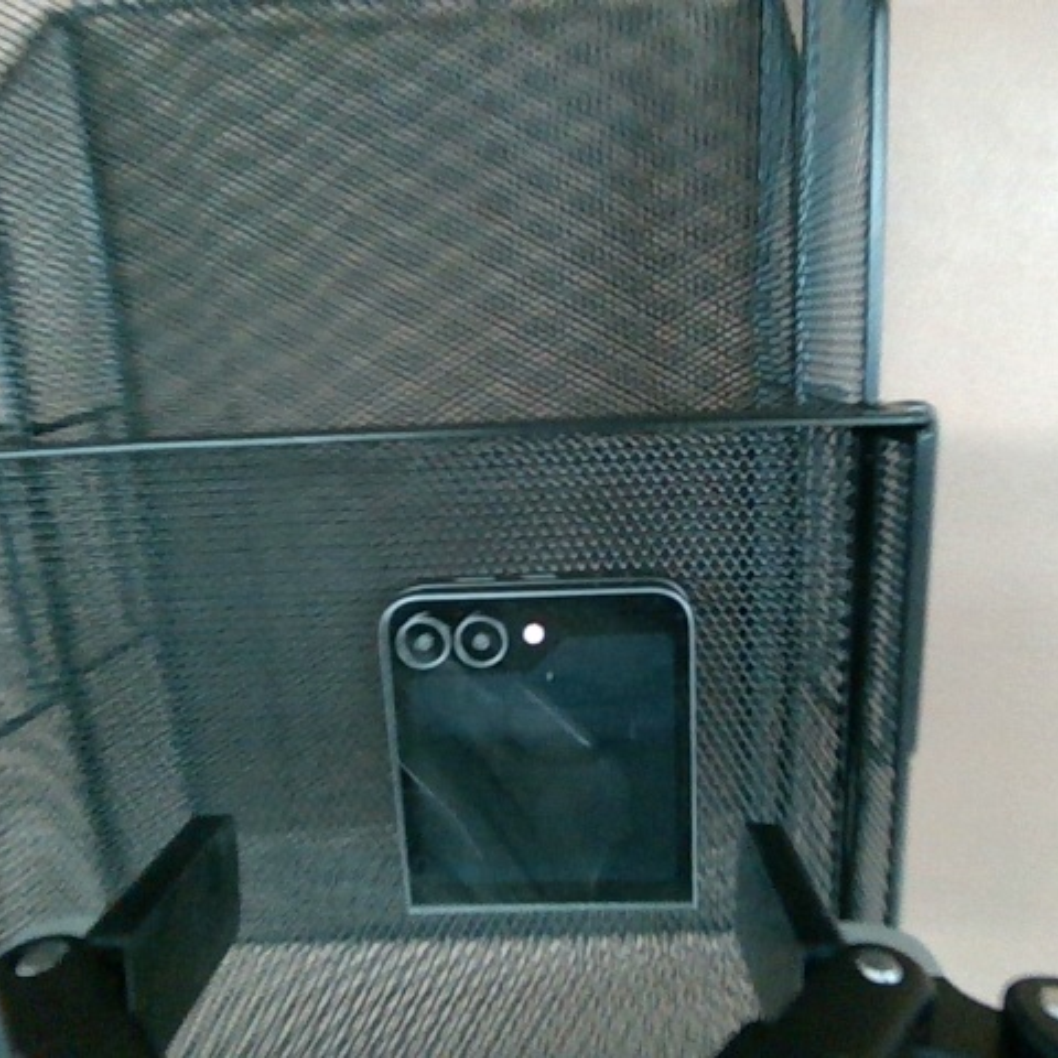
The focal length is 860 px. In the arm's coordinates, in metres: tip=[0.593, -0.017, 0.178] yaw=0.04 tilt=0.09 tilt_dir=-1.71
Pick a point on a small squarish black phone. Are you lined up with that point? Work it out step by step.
Small squarish black phone: pixel (543, 750)
Spot straight below the gripper: (508, 741)
Error right in the picture ~ 0.008 m
Error up in the picture ~ -0.002 m
Picture right, in the arm's axes = (cos(yaw), sin(yaw)) = (cos(0.04), sin(0.04)) = (0.999, 0.040)
Picture up, in the arm's axes = (-sin(yaw), cos(yaw)) = (-0.040, 0.999)
Move = error right * picture right + error up * picture up = 0.008 * (0.999, 0.040) + (-0.002) * (-0.040, 0.999) = (0.008, -0.002) m
Goal = tip + move = (0.593, -0.017) + (0.008, -0.002) = (0.601, -0.019) m
Length of the move = sqrt(0.008**2 + (-0.002)**2) = 0.008 m
Lined up (within 0.02 m)? 0.008 < 0.02, so yes
